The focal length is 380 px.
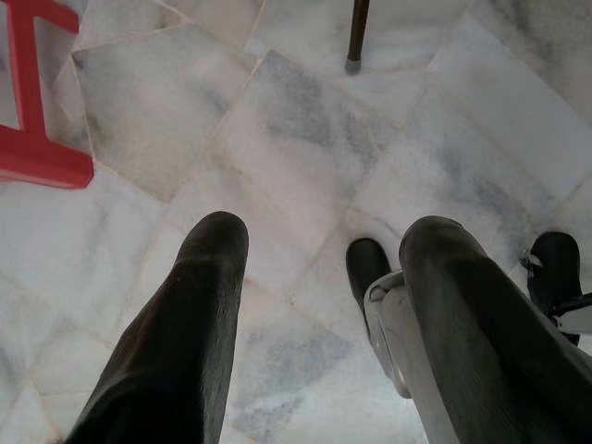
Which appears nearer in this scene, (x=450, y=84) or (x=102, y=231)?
(x=450, y=84)

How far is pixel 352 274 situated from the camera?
615 mm

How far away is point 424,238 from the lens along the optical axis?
0.09 meters

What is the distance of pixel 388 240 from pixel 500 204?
193 millimetres

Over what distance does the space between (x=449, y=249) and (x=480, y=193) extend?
23.66 inches

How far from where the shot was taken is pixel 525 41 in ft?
1.98

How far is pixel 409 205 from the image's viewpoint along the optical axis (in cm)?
62.8

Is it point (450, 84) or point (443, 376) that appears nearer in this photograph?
point (443, 376)

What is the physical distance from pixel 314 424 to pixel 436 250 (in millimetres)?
664

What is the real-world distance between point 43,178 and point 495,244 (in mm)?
751

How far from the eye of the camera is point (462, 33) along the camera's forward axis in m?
0.61

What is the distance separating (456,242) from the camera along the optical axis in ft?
0.28

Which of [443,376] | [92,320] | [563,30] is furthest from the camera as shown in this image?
[92,320]

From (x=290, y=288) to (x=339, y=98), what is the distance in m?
0.34

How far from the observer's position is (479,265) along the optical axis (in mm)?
75

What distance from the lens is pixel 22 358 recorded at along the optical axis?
72.1 cm

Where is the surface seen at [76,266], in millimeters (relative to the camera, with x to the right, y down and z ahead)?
(-413, 79, 700)

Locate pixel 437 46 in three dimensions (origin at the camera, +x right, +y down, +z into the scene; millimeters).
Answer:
(233, -295, 616)

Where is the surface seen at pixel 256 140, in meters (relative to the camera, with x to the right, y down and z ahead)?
(-0.071, -0.146, 0.653)

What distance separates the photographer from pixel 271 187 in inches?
25.66

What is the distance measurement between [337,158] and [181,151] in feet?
0.91

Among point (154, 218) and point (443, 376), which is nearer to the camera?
point (443, 376)

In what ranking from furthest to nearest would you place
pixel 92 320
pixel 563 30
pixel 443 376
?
pixel 92 320
pixel 563 30
pixel 443 376
